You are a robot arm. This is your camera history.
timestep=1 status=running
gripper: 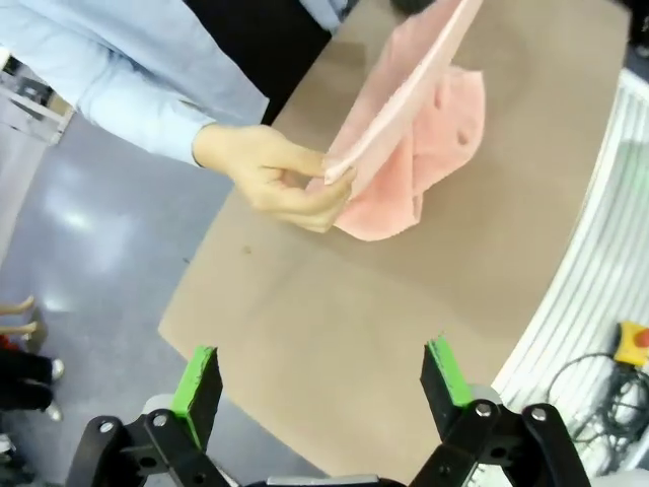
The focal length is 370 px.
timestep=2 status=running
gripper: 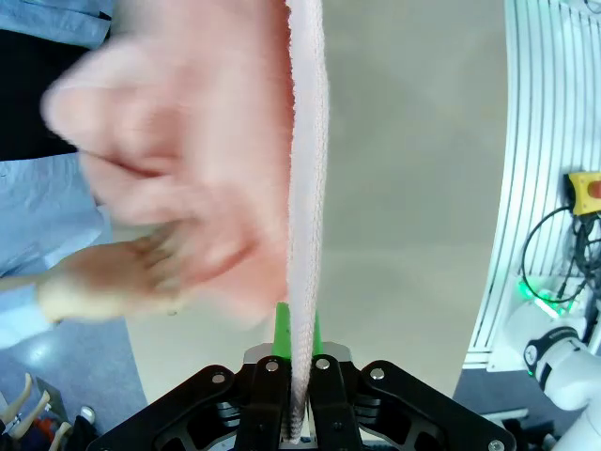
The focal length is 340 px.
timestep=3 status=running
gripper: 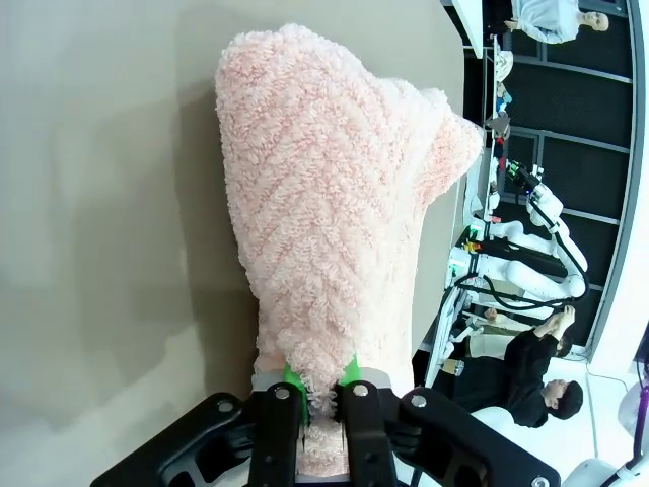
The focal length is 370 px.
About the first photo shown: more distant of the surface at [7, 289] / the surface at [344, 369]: the surface at [7, 289]
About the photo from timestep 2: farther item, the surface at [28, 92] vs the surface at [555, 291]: the surface at [555, 291]
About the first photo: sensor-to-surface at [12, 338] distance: 82 inches
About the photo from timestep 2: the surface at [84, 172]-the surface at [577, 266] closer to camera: the surface at [84, 172]
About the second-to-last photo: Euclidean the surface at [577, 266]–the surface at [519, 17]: 21 inches
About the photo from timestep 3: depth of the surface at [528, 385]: 68 inches
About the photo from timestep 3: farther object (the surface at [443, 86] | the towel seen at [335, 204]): the surface at [443, 86]
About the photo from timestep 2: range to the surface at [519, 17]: 18 inches
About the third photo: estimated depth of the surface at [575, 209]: 140 inches
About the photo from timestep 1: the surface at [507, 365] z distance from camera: 26 inches
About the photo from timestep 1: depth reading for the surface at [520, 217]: 22 inches
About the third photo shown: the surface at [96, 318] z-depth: 4 inches
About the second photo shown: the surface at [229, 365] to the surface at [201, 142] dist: 15 inches
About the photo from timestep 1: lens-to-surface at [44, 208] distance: 89 inches
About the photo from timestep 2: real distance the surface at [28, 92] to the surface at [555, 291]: 39 inches
